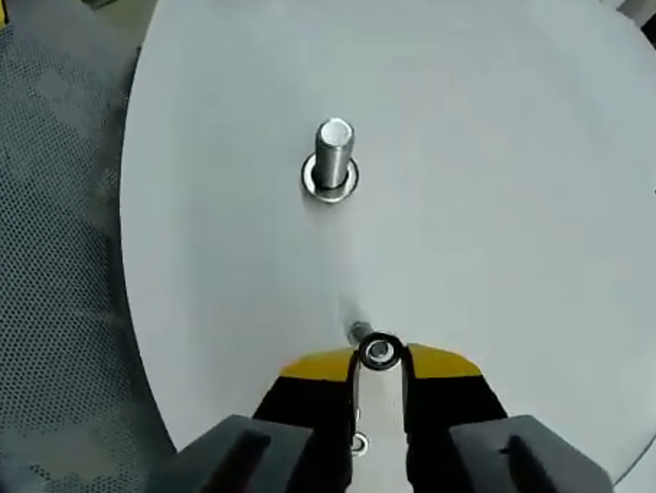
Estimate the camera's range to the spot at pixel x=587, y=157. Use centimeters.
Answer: Approximately 22.3 centimeters.
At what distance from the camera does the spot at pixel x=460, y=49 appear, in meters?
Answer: Approximately 0.237 meters.
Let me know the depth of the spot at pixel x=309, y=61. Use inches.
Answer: Approximately 8.8 inches.
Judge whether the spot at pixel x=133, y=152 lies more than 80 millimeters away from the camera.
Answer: Yes.
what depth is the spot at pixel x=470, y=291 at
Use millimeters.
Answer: Approximately 195 millimeters.
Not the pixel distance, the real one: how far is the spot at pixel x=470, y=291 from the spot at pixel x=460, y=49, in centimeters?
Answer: Approximately 23.6 centimeters.
